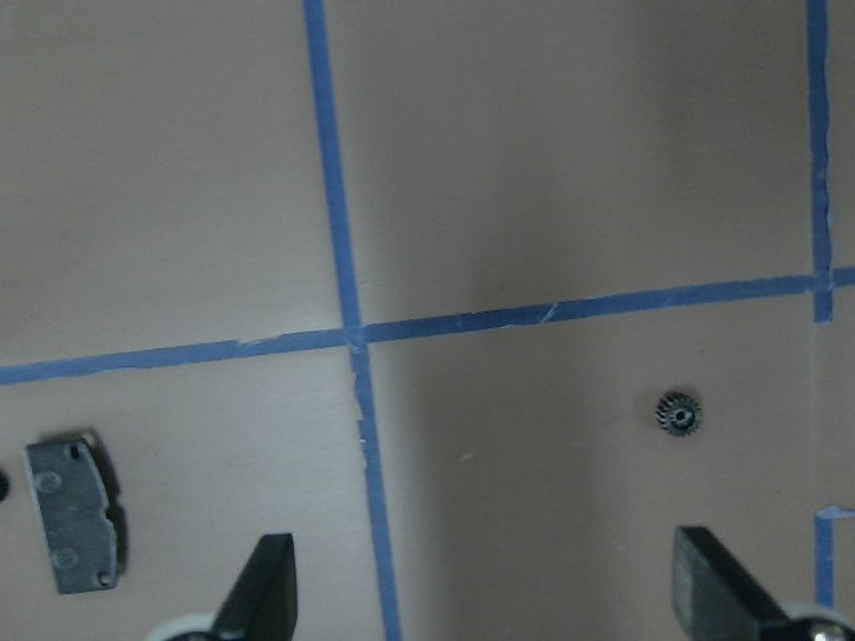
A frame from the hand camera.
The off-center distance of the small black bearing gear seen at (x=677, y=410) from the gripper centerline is 12 centimetres to the right.
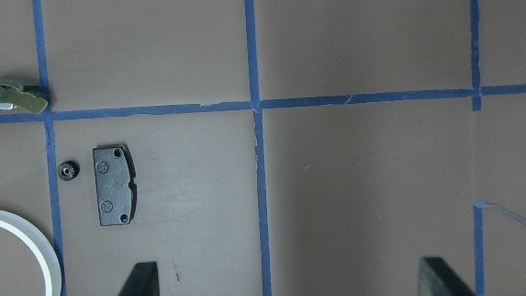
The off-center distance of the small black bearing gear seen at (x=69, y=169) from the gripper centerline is 22 centimetres to the left.
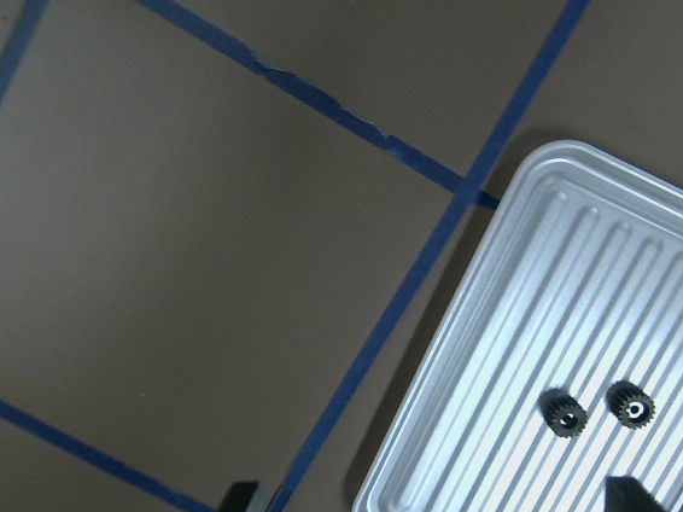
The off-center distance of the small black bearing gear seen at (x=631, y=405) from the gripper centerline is 13 centimetres to the right.
